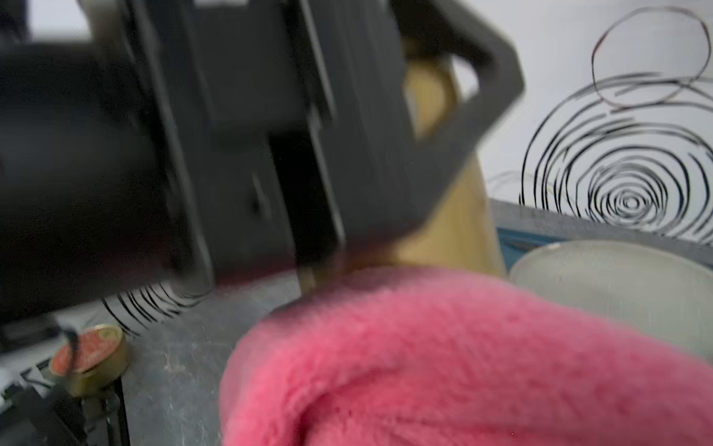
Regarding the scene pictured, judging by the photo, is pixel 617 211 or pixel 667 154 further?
pixel 617 211

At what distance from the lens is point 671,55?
0.522 metres

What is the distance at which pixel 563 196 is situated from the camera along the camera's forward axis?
0.670 m

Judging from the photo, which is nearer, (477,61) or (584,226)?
(477,61)

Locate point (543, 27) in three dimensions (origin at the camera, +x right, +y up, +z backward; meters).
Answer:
(0.287, 0.284, -0.613)

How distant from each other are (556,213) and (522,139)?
145 millimetres

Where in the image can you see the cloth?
[492, 394]

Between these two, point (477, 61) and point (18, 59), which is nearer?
point (18, 59)

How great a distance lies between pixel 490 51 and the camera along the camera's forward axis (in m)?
0.098

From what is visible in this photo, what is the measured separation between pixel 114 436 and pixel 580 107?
0.794 metres

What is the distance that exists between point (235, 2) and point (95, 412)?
535 millimetres

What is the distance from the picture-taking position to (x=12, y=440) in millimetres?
205

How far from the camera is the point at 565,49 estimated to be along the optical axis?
603 mm

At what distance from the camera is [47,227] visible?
0.053 m

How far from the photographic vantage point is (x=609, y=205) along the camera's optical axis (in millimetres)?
624

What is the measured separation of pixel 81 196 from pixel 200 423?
0.410m

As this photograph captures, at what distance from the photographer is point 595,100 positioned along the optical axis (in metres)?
0.595

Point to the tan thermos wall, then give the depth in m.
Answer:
(455, 228), 0.095 m

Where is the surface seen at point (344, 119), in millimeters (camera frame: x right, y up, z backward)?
(-2, 15, -56)
